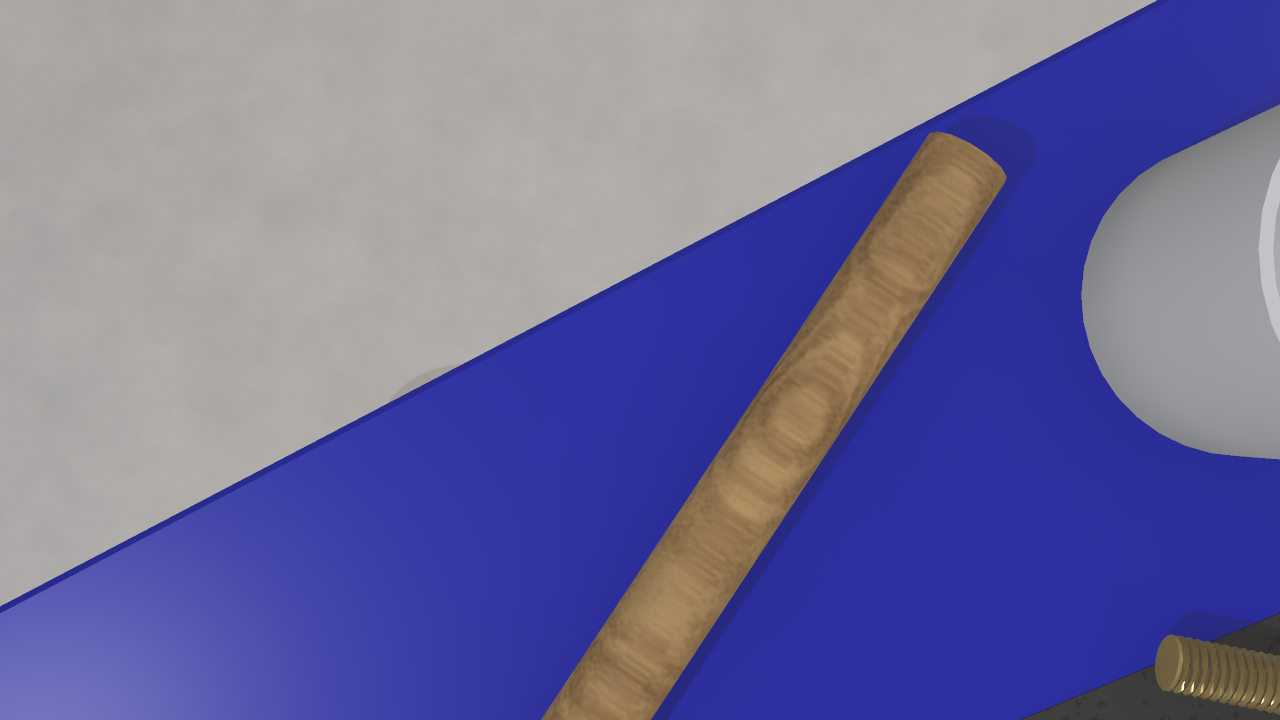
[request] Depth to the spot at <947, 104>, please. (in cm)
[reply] ~101.0 centimetres
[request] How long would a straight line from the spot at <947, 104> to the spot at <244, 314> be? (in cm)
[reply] ~57.6 centimetres
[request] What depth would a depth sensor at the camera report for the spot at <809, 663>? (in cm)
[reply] ~36.5 centimetres
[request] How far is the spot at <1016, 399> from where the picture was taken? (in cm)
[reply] ~36.8 centimetres
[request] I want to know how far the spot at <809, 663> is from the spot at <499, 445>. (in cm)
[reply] ~10.8 centimetres
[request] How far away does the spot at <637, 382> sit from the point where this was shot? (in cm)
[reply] ~36.8 centimetres
